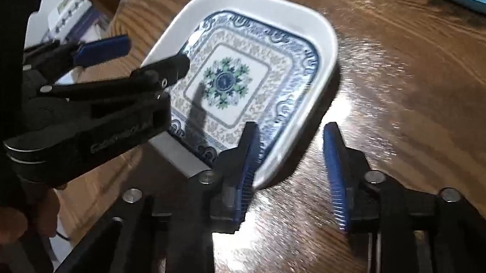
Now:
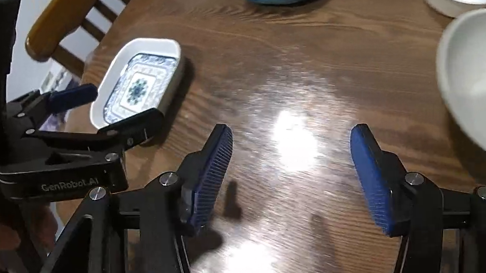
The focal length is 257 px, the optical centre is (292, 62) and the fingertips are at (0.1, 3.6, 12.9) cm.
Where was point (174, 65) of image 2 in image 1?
[308, 54]
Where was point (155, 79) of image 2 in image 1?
[265, 69]
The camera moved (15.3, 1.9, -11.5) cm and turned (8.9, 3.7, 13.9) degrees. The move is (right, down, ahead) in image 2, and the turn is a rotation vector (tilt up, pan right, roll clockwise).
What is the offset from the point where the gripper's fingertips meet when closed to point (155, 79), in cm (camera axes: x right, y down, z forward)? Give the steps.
Same point in image 1: (265, 69)
Lens distortion: too large to triangulate
Estimated depth ≈ 30.2 cm
Right of the camera ≈ -17.9 cm
Down from the camera ≈ 2.2 cm
Offset = (right, down, depth) - fingertips = (-17.9, 2.2, 30.2) - (0.1, 3.6, 12.9) = (-18.0, -1.4, 17.3) cm
Between the fingers? no
